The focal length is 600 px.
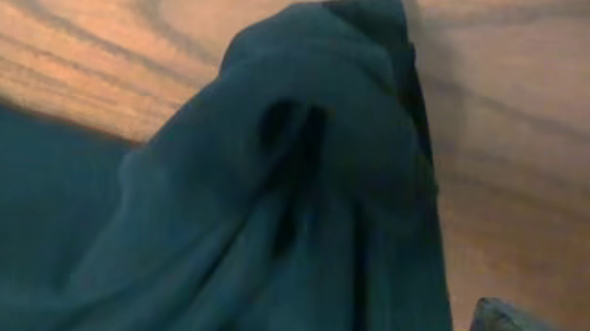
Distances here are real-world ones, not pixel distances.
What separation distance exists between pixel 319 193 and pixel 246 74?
0.053 metres

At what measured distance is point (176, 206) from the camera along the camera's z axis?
0.735 feet

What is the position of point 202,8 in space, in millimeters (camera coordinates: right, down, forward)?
(-43, -73, 273)

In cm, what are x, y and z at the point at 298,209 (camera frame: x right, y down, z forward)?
(0.0, 1.7, 23.3)

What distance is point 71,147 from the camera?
25.2cm

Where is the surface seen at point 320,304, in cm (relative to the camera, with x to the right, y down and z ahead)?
(0.8, 4.9, 22.1)

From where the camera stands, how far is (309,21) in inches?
9.16

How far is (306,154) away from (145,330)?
8.8cm

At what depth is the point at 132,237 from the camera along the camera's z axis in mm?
227

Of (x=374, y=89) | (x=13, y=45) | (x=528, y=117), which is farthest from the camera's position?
(x=13, y=45)

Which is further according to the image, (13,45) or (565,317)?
(13,45)

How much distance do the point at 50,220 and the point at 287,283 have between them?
100 millimetres

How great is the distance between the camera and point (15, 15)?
0.279 m

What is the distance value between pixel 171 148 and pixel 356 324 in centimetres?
9.1

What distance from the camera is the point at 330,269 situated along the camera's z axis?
0.226 metres

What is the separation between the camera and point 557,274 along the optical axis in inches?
9.00

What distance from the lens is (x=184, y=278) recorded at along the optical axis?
22.3cm

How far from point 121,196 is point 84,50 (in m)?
0.081

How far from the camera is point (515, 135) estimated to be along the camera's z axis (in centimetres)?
24.6

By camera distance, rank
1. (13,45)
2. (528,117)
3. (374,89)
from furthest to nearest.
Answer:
(13,45) > (528,117) > (374,89)

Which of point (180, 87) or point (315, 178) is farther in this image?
point (180, 87)

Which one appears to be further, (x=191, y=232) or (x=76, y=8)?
(x=76, y=8)

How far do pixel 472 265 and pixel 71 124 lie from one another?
172 millimetres
